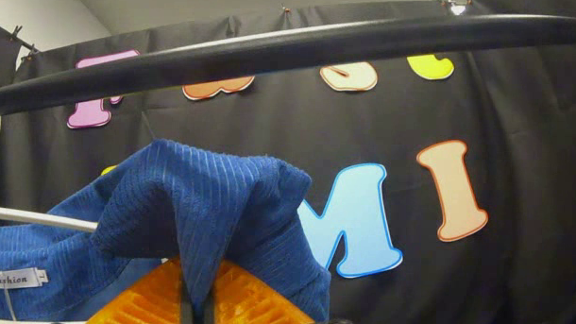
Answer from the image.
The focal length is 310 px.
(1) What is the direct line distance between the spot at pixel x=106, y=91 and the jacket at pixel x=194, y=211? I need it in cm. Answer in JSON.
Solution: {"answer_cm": 6.6}
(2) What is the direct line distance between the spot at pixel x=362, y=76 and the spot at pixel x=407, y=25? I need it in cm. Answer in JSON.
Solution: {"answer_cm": 77.9}
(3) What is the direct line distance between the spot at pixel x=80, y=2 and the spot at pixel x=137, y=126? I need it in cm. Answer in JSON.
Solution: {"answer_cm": 217.4}
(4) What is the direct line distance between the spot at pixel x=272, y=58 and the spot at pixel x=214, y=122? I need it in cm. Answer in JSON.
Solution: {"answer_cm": 70.6}
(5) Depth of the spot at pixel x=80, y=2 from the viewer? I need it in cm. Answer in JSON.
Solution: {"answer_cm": 179.2}
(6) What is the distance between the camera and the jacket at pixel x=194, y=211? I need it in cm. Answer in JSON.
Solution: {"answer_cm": 11.1}
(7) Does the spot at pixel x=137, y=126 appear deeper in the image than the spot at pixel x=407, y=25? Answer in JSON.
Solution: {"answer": true}
